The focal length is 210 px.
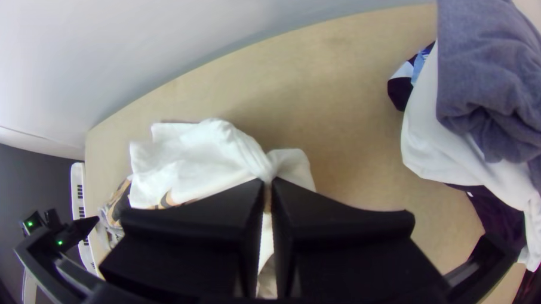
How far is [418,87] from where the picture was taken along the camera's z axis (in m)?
0.13

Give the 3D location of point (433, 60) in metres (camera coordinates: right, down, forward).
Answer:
(0.139, -0.072, 0.119)

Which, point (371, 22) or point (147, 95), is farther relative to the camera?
point (147, 95)

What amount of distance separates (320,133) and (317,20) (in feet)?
0.70

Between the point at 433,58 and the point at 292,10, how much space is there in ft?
0.77

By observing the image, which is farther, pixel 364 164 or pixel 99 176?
pixel 99 176

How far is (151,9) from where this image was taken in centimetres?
21.1

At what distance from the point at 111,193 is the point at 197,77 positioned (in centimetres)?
40.6

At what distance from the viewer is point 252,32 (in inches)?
12.11

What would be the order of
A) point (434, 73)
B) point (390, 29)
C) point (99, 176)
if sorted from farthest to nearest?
point (99, 176), point (390, 29), point (434, 73)

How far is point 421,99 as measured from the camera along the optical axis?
12.8 cm

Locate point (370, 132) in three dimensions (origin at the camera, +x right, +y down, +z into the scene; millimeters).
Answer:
(111, -19, 209)

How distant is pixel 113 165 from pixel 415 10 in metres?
0.71

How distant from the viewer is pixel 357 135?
215 mm

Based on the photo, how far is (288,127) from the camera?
0.813ft

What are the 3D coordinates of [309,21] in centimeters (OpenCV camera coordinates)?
(6.8, -22.1, 29.3)

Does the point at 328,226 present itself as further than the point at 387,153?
No

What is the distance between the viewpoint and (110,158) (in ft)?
1.43

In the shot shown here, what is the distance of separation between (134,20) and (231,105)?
21.9 cm

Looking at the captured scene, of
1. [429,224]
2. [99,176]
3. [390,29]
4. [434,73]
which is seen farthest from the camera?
[99,176]

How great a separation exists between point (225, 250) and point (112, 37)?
389 millimetres

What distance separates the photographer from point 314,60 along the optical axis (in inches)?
9.46

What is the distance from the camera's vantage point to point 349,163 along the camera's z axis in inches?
8.50
